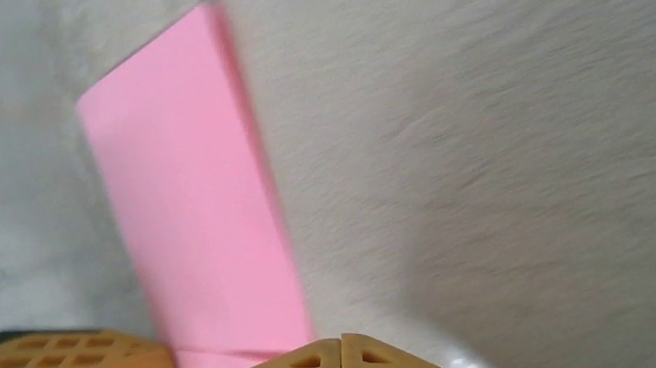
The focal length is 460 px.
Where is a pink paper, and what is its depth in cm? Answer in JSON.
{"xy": [168, 121], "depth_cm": 15.0}
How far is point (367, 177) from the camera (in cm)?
10.1
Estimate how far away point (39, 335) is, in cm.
18.8
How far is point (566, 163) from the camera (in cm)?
7.4
